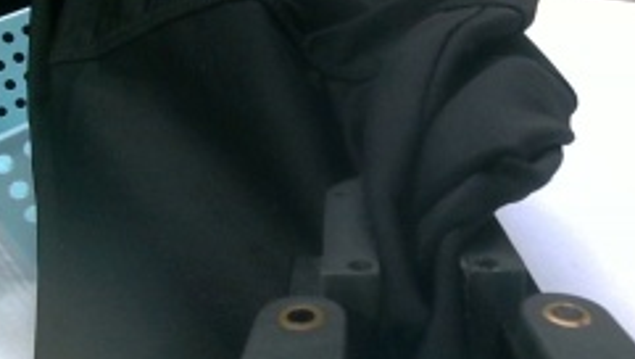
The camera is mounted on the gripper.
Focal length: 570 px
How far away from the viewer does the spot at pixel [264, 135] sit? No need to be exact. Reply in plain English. The spot at pixel [264, 135] is at a depth of 6 in.
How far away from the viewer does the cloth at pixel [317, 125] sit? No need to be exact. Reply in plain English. The cloth at pixel [317, 125] is at a depth of 6 in.
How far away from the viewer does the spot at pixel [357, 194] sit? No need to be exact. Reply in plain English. The spot at pixel [357, 194] is at a depth of 5 in.
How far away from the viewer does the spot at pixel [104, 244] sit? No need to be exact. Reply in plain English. The spot at pixel [104, 244] is at a depth of 7 in.
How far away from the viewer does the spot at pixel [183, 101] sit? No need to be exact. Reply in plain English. The spot at pixel [183, 101] is at a depth of 7 in.
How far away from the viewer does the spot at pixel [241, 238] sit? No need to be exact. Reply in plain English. The spot at pixel [241, 238] is at a depth of 6 in.
